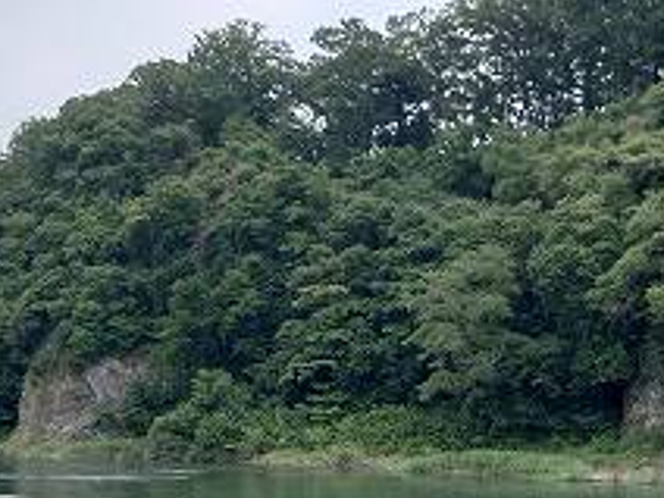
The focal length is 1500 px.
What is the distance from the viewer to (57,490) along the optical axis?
2804 inches

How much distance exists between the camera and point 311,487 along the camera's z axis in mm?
73852

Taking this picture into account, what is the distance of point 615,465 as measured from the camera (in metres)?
77.2

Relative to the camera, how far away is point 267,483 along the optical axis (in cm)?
7579

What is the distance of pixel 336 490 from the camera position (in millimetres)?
71631

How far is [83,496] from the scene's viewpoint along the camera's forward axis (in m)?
67.1

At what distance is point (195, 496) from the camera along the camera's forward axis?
2640 inches

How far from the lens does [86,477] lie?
80952 mm
